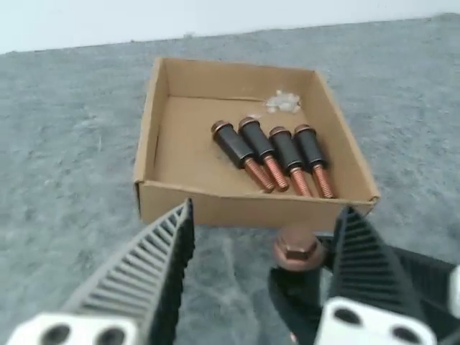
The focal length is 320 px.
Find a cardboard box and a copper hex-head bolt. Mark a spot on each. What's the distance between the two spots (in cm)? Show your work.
Cardboard box: pixel (181, 164), depth ≈ 25.4 cm
Copper hex-head bolt: pixel (232, 144), depth ≈ 25.6 cm
Offset in the image plane ≈ 4.3 cm
Depth offset = 25.6 - 25.4 = 0.2 cm
Total distance = √(offset in the image plane² + depth offset²) = √(4.3² + 0.2²) = 4.3 cm
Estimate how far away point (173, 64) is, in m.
0.295
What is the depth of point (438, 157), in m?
0.300
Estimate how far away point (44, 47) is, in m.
0.356
